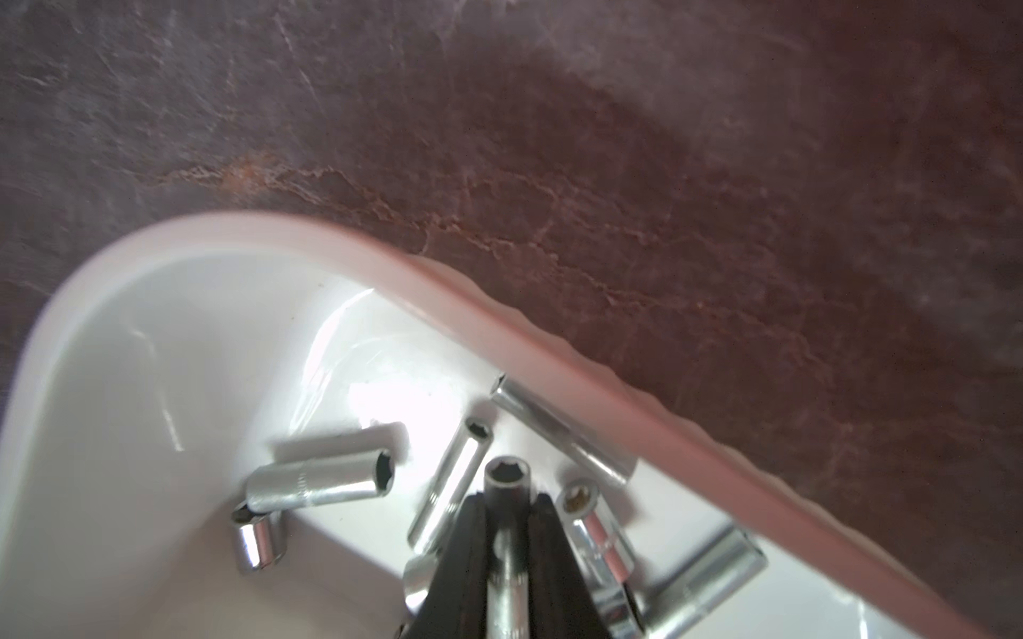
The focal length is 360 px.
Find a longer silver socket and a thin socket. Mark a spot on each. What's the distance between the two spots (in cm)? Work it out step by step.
Longer silver socket: at (474, 437), depth ≈ 12.0 cm
Thin socket: at (346, 477), depth ≈ 11.8 cm
Gap across the image ≈ 4.4 cm
Depth gap = 12.0 - 11.8 = 0.2 cm
Distance = √(gap across the image² + depth gap²) = √(4.4² + 0.2²) = 4.4 cm
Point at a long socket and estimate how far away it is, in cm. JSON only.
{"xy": [506, 475], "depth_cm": 8.9}
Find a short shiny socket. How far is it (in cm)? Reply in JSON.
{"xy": [257, 531], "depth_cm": 12.9}
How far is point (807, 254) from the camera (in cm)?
10.6
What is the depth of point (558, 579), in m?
0.066
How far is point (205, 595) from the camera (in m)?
0.125
